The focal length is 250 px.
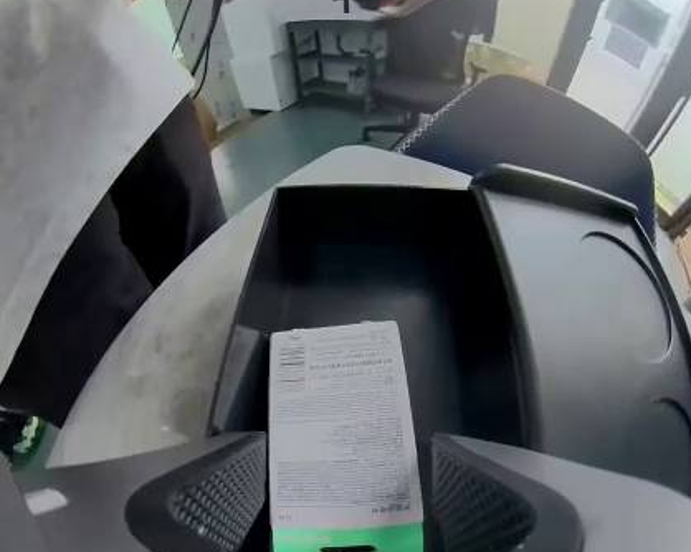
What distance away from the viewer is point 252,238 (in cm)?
20.6

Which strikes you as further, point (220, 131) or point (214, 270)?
point (220, 131)

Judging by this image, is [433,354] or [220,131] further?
[220,131]

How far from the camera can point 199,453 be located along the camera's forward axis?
0.055 meters

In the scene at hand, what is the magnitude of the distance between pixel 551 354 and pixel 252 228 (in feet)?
0.730

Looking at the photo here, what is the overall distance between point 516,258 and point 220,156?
7.342 feet

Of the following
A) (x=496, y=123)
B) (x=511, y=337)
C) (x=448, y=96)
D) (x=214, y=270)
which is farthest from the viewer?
(x=448, y=96)

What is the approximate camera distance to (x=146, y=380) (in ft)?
0.454

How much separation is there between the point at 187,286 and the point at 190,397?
0.290 ft

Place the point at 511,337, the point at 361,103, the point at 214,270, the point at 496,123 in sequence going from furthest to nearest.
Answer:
the point at 361,103 > the point at 496,123 > the point at 214,270 > the point at 511,337

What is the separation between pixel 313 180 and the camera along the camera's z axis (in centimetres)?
24.7

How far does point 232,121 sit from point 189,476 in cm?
308.5

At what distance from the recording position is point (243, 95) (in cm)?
219.7

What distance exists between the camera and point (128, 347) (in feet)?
0.500

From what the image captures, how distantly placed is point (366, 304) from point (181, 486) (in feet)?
0.433

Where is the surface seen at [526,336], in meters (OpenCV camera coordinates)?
(0.072, 0.022, 0.084)

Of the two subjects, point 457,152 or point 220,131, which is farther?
point 220,131

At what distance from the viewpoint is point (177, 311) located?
169mm

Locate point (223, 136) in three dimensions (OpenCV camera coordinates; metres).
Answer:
(-1.084, -1.296, 2.046)

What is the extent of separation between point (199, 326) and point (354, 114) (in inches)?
90.08

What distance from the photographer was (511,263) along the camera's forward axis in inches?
4.11

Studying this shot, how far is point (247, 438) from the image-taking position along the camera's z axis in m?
0.074

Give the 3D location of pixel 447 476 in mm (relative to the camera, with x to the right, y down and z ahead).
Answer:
(36, 68, 65)
